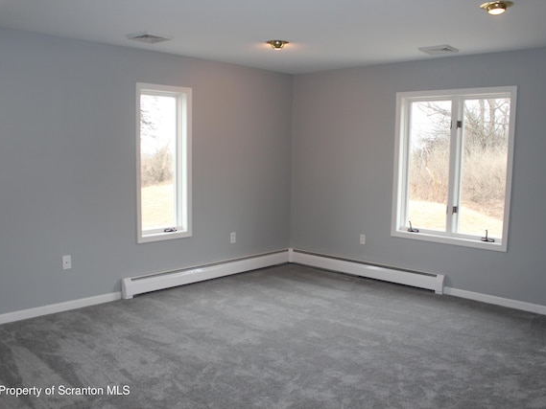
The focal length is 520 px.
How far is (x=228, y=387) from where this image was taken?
10.1 feet

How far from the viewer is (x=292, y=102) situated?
20.8ft

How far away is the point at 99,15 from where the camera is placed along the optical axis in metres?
3.55

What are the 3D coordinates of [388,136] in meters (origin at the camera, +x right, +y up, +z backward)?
(1.22, 0.72, -5.53)

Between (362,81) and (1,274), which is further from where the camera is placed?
(362,81)

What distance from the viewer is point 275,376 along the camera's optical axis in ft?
10.6

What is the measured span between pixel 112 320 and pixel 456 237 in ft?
10.9

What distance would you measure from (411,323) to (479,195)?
5.08 ft

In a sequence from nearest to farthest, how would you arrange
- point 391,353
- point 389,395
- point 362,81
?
point 389,395
point 391,353
point 362,81

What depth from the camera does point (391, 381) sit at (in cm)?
320

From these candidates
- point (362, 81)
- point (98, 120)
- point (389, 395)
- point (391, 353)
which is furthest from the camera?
point (362, 81)

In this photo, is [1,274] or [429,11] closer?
[429,11]

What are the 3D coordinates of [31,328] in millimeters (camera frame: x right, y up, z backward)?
(-1854, -949, -3956)

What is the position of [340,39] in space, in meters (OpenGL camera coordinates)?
(0.55, 1.34, -4.23)

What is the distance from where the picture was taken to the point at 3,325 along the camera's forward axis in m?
4.00

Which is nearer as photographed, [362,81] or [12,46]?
[12,46]

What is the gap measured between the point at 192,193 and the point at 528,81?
10.8 feet

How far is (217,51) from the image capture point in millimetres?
4842

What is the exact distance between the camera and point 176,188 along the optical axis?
531 cm

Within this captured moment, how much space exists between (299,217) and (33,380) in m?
3.86

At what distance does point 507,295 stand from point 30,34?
464 cm

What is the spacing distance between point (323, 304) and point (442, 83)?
242 centimetres

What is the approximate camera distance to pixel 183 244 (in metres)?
5.33
